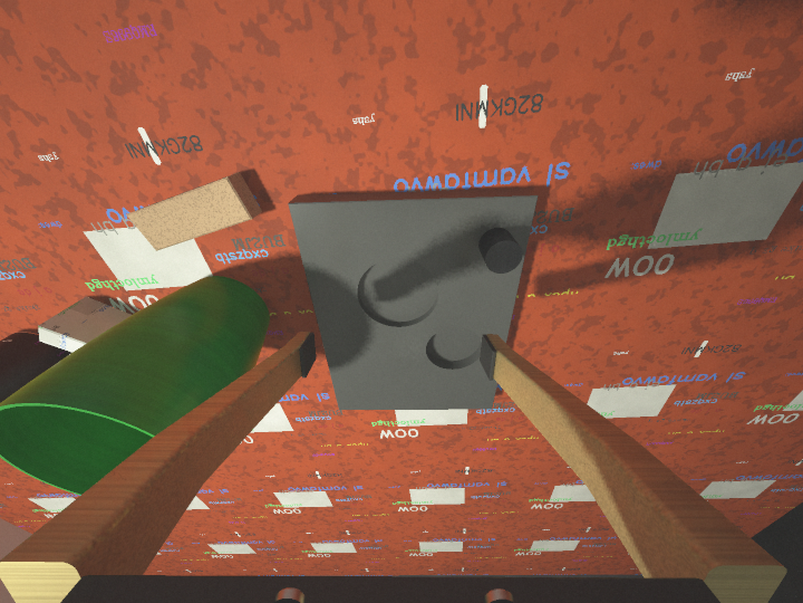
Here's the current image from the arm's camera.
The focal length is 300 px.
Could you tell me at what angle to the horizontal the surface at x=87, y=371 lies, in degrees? 88°.
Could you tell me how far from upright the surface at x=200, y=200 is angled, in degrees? 90°.
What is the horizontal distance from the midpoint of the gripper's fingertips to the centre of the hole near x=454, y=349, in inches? 2.3 in.
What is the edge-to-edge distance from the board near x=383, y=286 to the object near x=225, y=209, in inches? 0.9 in.
